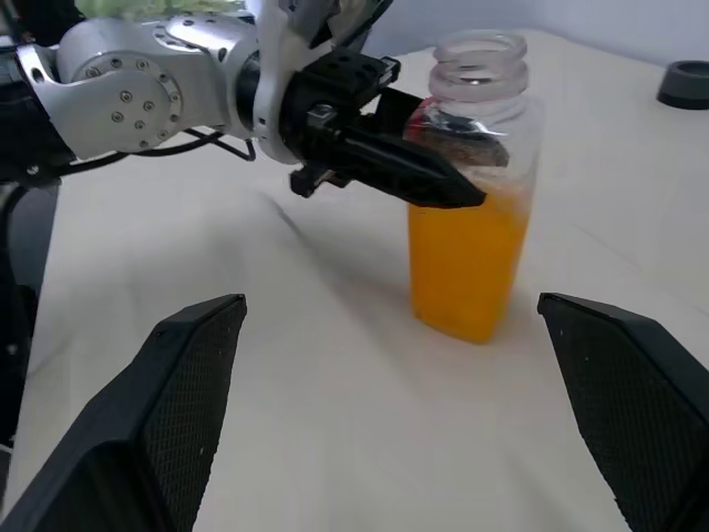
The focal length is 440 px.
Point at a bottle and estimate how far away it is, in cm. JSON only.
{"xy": [481, 121], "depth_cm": 19.0}
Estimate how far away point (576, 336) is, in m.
0.089
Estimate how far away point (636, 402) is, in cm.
6.9
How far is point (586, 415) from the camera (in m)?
0.084
